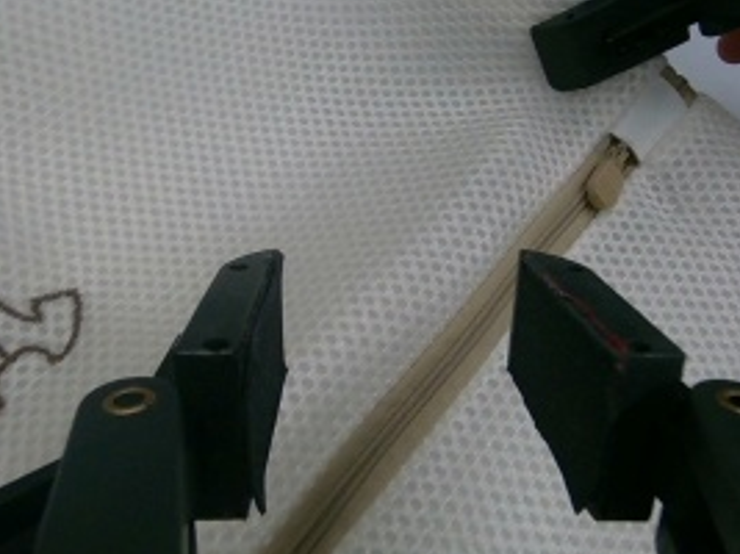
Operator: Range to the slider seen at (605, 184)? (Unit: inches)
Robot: Roughly 7.9 inches from the viewpoint.
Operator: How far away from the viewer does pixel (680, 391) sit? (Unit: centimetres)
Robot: 7.4 centimetres from the camera.
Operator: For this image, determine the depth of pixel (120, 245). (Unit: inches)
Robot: About 6.6 inches from the camera.
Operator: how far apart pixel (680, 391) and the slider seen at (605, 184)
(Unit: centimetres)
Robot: The distance is about 14.0 centimetres.
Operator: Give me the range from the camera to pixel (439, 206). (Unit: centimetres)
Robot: Its depth is about 18.6 centimetres.
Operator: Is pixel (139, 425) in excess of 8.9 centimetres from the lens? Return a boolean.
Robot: false
